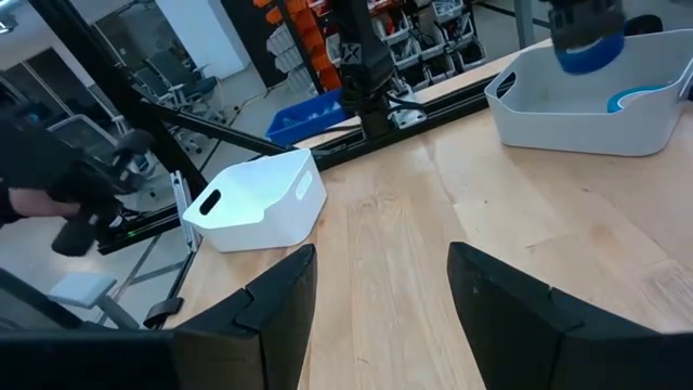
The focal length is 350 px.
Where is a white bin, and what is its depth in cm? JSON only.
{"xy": [251, 195], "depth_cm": 61.0}
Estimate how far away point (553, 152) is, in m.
0.437
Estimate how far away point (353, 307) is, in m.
0.375
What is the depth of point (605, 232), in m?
0.325
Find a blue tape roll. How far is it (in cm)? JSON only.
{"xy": [580, 61], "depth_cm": 33.1}
